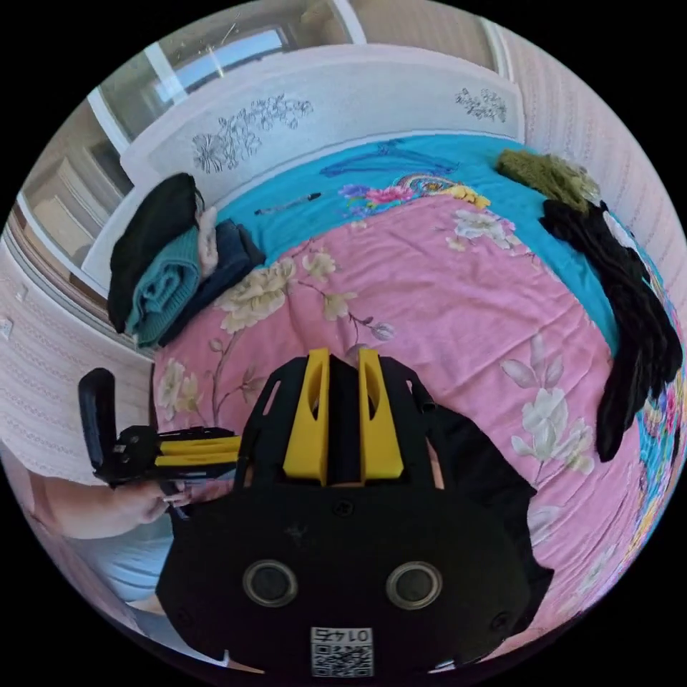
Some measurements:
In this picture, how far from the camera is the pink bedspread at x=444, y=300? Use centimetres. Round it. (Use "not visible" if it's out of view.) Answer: Approx. 23 centimetres
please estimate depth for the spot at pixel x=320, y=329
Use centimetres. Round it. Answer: Approx. 26 centimetres
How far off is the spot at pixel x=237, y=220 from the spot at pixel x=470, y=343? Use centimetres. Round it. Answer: Approx. 63 centimetres
